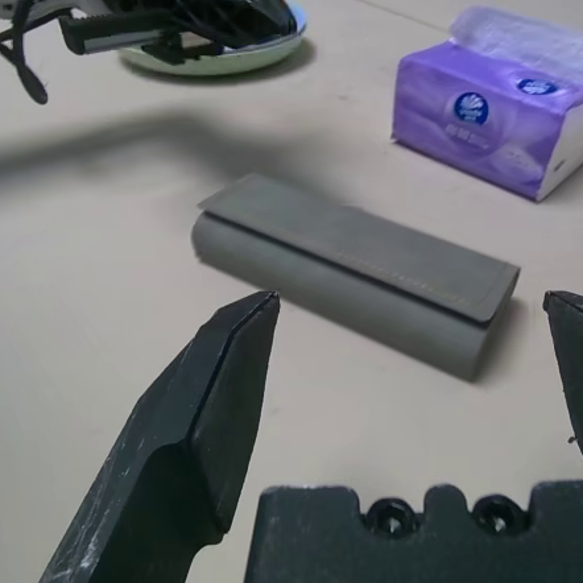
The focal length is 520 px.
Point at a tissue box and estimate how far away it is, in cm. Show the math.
Pixel: (509, 124)
Endpoints: (487, 179), (510, 60)
Span in pixels = sqrt((510 - 487)^2 + (179 - 60)^2) = 121 px
Real span ≈ 7.7 cm
Depth = focal length * real span / span in pixels = 520 * 7.7 / 121 = 33.1 cm
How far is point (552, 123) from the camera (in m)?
0.296
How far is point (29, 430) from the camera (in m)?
0.188
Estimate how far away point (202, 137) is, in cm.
37.6
